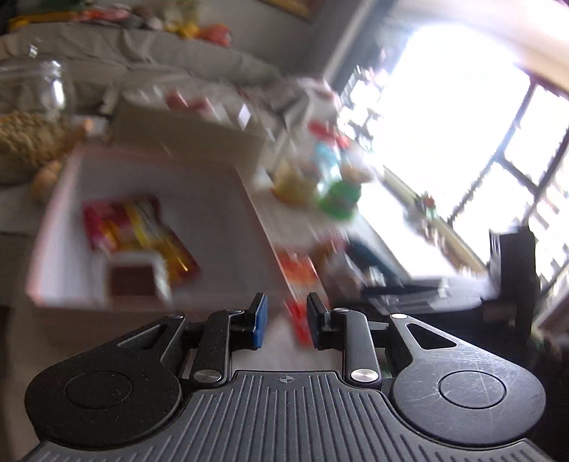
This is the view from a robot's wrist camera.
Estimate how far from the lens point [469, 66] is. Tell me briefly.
Point [469, 66] is at a depth of 198.6 centimetres.
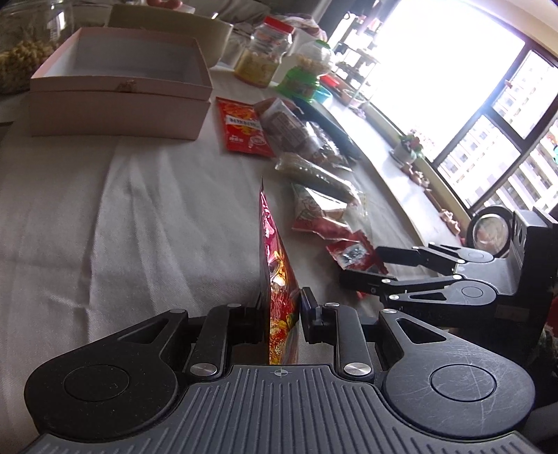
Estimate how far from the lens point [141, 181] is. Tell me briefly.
Point [141, 181] is at a depth of 20.3 centimetres.
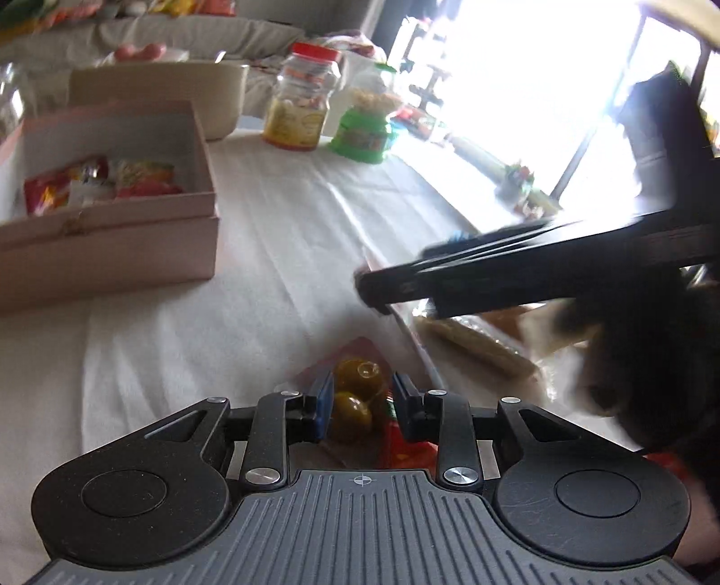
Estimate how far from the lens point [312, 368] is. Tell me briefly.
Point [312, 368] is at a depth of 19.2 centimetres.
